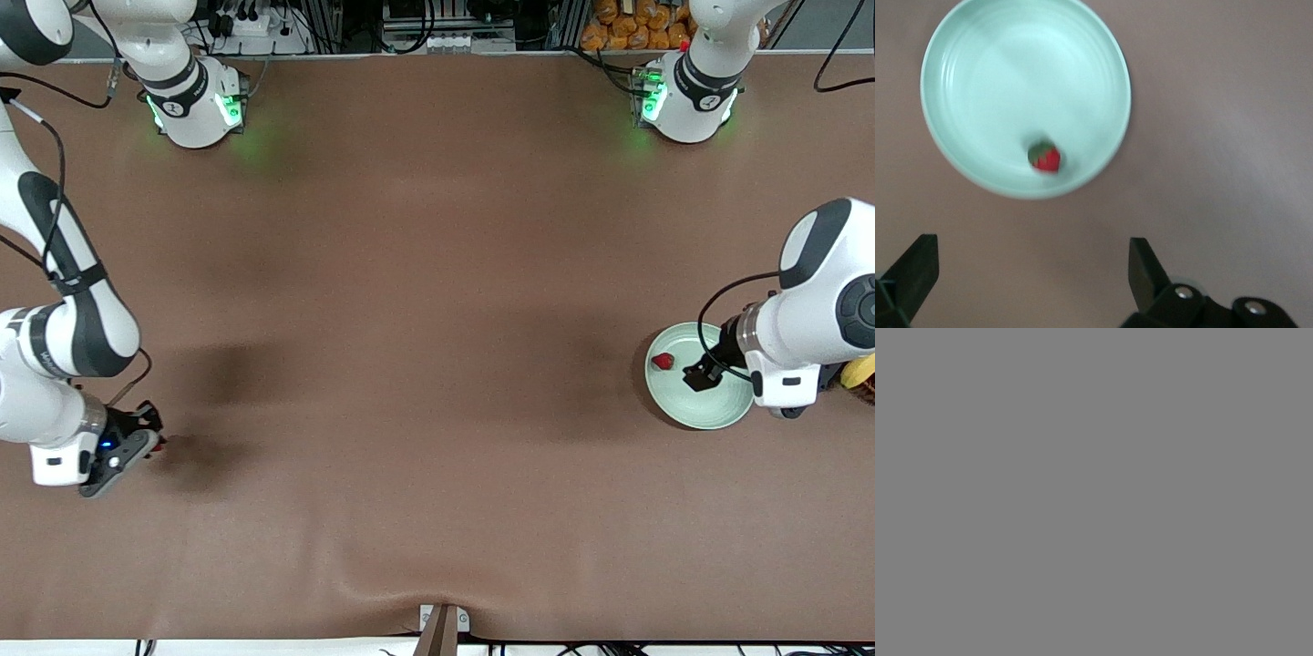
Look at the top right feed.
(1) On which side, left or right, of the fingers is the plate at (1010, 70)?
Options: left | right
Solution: left
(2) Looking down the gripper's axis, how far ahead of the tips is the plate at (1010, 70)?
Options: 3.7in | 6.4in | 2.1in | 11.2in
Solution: 6.4in
